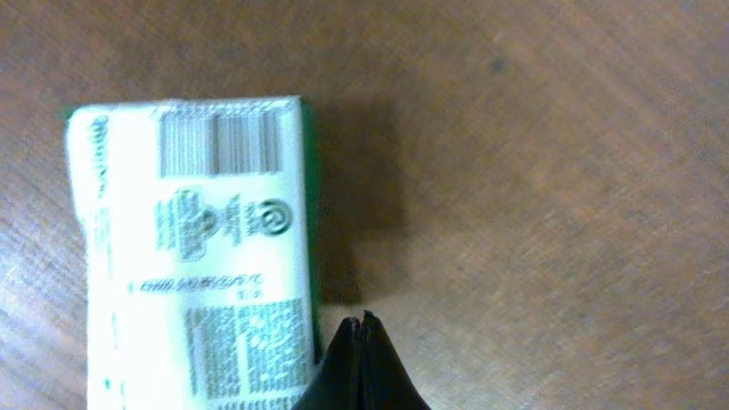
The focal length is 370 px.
Distance between the spot at [519, 64] and the spot at [215, 79] please
I need it in cm.
9.4 centimetres
How far does the spot at [215, 79] lie from the point of view of this shot? I need it in cm.
11.2 centimetres
Is it the case that the spot at [477, 363] lies farther from the camera than the spot at [117, 349]? Reply YES or NO.
YES
Report the point-to-point distance between the spot at [477, 363] and the spot at [320, 26]. I need it in cm.
11.5 centimetres
Estimate the camera's range to the spot at [271, 379]. I need it in cm.
8.0 centimetres
Distance of the spot at [320, 26] from the lens? I need it in cm.
11.3 centimetres
